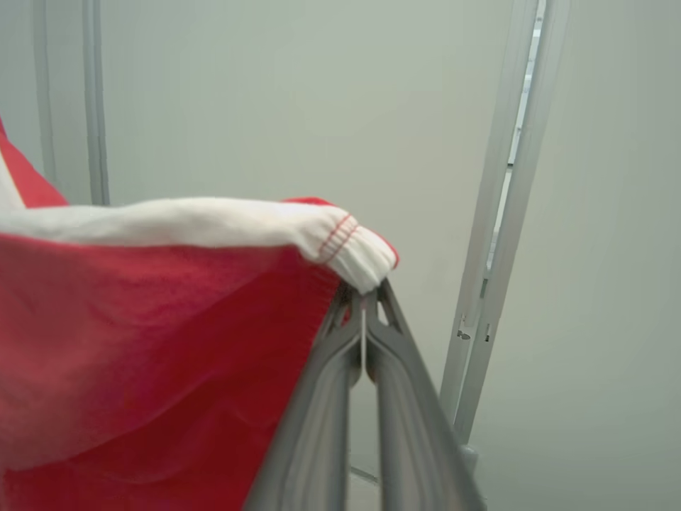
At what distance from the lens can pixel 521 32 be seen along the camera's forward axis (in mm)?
471

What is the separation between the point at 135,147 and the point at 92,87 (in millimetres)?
168

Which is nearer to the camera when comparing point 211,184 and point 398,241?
point 398,241

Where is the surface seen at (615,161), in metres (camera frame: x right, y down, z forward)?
(0.396, -0.136, 0.479)

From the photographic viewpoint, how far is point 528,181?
535 millimetres

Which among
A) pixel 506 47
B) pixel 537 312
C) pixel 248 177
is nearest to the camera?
pixel 506 47

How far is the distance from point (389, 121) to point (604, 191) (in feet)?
1.139

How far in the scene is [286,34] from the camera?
2.027ft

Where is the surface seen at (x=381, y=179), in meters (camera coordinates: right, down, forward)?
(0.075, -0.135, 0.621)

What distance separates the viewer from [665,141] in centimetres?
44.7

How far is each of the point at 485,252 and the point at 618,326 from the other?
227 millimetres

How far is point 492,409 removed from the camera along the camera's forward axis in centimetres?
62.1

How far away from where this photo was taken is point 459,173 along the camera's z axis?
56.7 centimetres

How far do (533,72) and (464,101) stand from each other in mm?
99

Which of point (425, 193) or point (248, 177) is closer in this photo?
point (425, 193)

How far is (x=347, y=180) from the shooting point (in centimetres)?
64.7

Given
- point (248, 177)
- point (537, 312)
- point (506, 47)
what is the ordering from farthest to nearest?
point (248, 177) → point (537, 312) → point (506, 47)

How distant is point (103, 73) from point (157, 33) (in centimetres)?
20.4

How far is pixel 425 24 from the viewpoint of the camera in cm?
52.2

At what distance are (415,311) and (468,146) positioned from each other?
0.305m

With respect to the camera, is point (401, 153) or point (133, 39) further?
point (133, 39)

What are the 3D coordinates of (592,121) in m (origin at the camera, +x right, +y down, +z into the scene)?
(0.359, -0.192, 0.475)

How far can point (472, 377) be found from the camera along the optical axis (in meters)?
0.629
